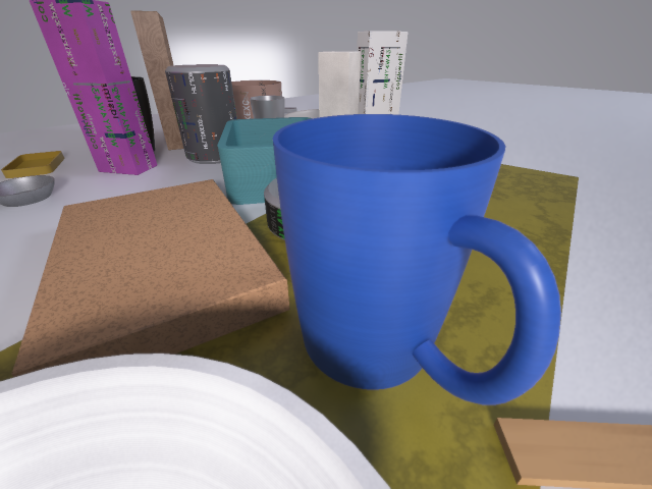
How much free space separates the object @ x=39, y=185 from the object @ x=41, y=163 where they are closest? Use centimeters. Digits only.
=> 5.2
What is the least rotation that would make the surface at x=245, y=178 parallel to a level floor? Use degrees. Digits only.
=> 90
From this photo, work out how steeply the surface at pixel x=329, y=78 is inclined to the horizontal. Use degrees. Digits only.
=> 90
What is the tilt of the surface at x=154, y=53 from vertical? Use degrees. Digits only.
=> 0
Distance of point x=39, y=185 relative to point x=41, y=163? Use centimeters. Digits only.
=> 10.8
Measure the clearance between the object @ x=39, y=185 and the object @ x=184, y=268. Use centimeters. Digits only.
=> 8.8
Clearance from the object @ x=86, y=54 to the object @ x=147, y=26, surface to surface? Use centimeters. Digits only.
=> 6.5
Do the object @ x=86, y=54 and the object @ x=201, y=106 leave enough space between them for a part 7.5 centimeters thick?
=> nope
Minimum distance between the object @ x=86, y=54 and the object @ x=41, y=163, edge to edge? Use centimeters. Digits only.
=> 5.7
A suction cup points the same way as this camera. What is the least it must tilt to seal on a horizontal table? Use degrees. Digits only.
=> 57
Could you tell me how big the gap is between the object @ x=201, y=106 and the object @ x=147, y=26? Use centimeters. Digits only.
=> 2.8
